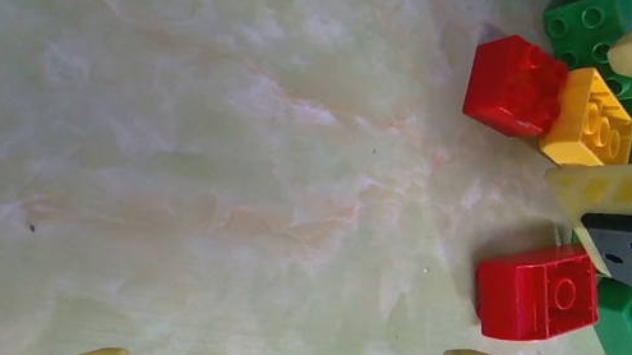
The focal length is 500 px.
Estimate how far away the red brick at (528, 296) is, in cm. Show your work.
True size ~ 5.5 cm
Edges: (476, 306), (597, 284)
Size in pixels = sqrt((597 - 476)**2 + (306 - 284)**2) = 123 px
Depth = focal length * true size / size in pixels = 500 * 5.5 / 123 = 22.4 cm
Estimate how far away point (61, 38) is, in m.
0.14
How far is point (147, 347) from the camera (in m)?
0.15
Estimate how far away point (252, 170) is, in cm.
16.9
